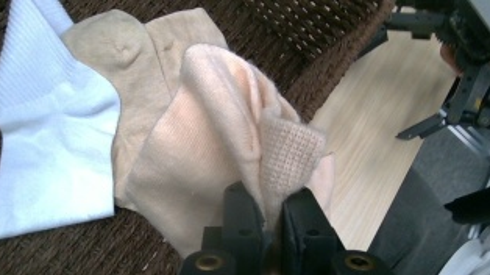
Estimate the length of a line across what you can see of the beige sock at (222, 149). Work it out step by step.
Actual size ≈ 6.9 cm
Opposite edges: (162, 231), (271, 83)
Size in pixels = sqrt((271 - 162)^2 + (231 - 83)^2) = 184 px
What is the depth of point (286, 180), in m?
0.100
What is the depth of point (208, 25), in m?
0.287
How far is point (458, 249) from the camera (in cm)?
46.5
